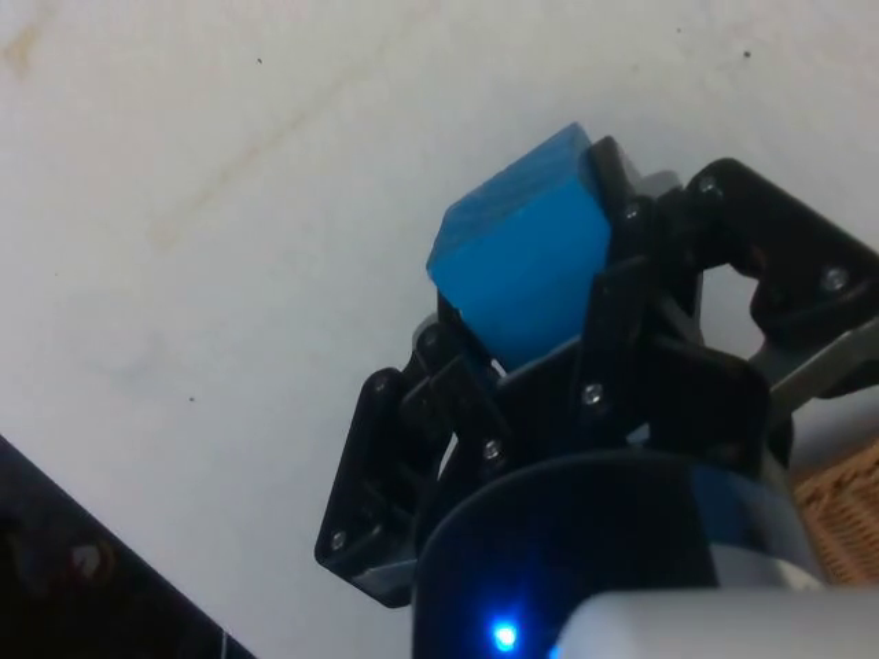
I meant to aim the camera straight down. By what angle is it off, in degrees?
33
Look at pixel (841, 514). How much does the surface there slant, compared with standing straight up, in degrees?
87
